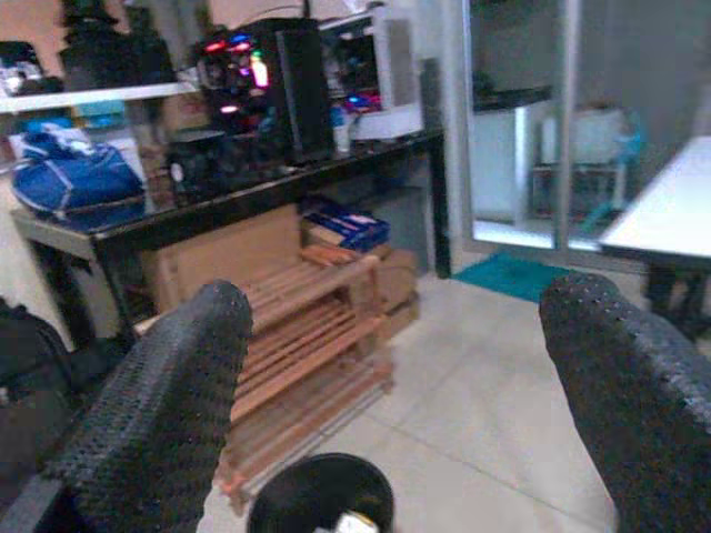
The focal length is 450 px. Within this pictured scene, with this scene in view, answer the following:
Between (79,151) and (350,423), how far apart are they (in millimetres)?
1055

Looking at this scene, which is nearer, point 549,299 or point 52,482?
point 52,482

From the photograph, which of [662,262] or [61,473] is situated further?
[662,262]

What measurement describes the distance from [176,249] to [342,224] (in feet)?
1.877

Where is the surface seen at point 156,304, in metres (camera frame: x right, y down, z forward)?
(-0.504, 0.098, 1.112)

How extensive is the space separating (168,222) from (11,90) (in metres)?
0.910

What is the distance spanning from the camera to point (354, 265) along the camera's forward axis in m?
1.155

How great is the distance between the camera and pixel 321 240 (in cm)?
143.0

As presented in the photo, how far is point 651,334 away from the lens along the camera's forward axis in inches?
2.76

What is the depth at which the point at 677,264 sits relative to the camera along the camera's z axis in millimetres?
508

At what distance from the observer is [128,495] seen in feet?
0.237

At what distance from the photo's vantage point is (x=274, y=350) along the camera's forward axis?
1.121m

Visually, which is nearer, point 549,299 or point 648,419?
point 648,419

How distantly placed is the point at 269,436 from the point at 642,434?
4.182 feet

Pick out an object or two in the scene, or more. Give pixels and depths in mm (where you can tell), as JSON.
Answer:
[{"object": "black table", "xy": [278, 183]}, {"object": "round black bin", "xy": [322, 500]}, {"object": "wooden slatted rack", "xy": [307, 344], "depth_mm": 1241}]

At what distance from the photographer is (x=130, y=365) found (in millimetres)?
71

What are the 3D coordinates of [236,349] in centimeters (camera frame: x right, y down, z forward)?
(-2.5, 1.7, 9.1)

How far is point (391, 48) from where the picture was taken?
59.44 inches
